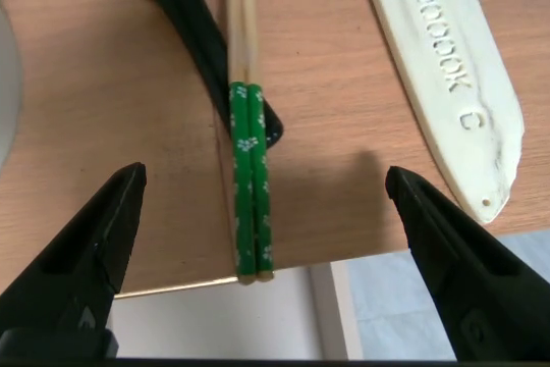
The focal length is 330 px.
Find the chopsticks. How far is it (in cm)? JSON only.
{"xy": [251, 184], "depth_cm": 13.3}
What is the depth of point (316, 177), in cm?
15.0
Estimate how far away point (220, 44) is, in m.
0.156
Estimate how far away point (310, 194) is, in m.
0.149
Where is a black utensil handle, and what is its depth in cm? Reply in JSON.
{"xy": [195, 51], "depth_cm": 15.6}
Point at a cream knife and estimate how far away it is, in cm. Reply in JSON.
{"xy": [454, 103], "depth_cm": 14.8}
